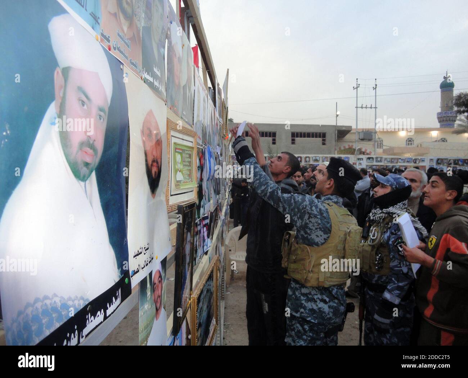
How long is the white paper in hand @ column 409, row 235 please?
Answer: It measures roughly 0.33m.
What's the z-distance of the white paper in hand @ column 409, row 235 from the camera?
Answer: 1.85m.
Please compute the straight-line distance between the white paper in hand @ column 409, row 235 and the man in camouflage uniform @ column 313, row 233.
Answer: Roughly 0.54m in a straight line.
